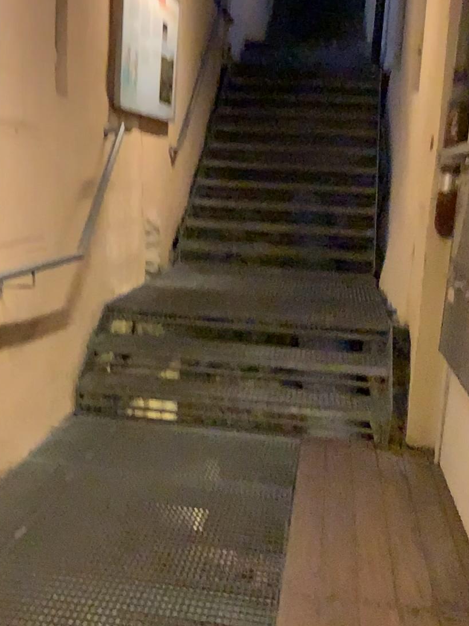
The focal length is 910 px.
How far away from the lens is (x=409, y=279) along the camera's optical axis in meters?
4.51

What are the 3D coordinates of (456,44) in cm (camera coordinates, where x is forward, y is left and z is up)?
(423, -99, 120)

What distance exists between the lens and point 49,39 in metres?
4.28

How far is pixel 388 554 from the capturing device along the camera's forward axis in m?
3.24

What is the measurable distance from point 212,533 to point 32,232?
1611 millimetres

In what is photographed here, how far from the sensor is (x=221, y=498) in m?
3.66

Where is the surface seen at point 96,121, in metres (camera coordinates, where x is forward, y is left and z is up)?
(4.89, 0.74, 1.03)

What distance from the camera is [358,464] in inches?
166

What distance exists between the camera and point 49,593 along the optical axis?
274 centimetres

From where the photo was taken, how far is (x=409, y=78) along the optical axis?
443 cm

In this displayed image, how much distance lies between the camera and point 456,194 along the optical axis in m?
4.15

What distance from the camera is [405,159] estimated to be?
4.44 metres

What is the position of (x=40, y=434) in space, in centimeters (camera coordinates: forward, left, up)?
(420, 91, -57)
